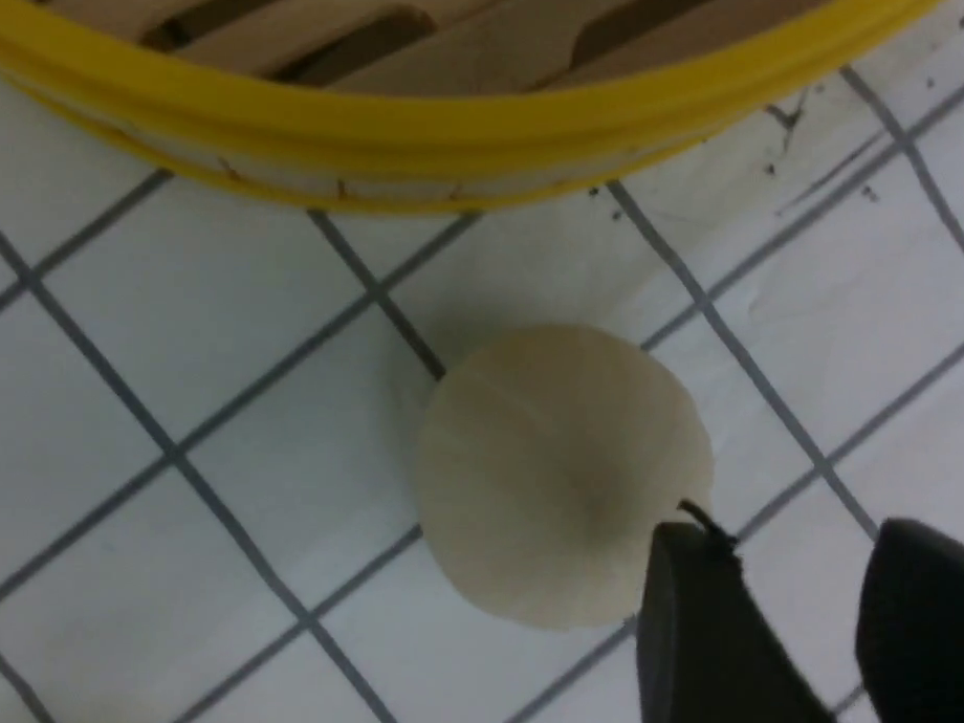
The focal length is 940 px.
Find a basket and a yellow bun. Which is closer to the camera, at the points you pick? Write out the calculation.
Basket: at (308, 148), depth ≈ 11.5 cm
Yellow bun: at (565, 446), depth ≈ 14.7 cm
Comparison: 11.5 < 14.7
Answer: basket
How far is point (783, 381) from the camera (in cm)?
18.4
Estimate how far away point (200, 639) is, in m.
0.180
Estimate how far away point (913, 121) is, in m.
0.184
